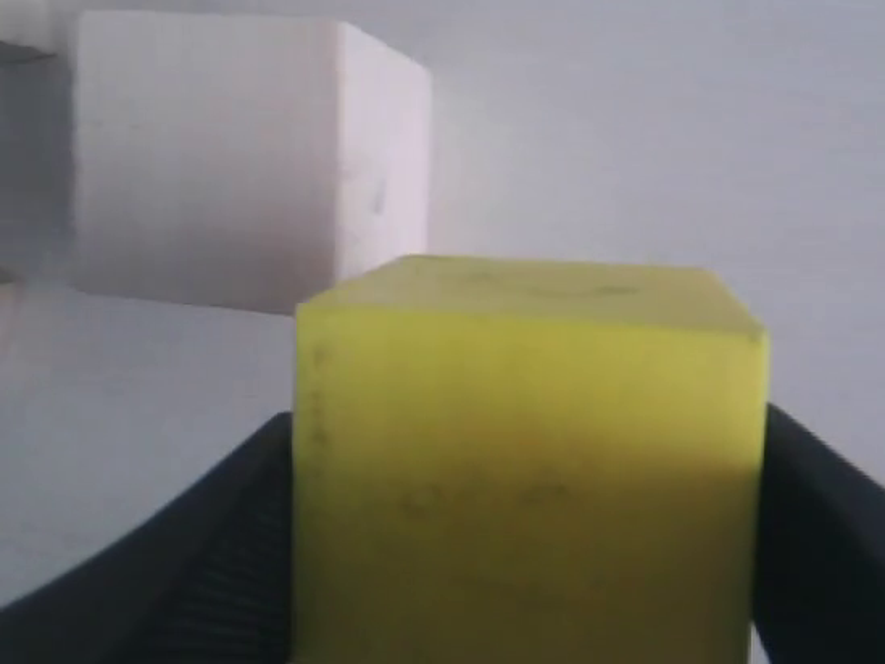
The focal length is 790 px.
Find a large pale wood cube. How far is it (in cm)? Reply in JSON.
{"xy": [252, 149], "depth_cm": 21.2}
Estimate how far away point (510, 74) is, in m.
0.28
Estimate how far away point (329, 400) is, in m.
0.09
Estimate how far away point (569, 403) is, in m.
0.09
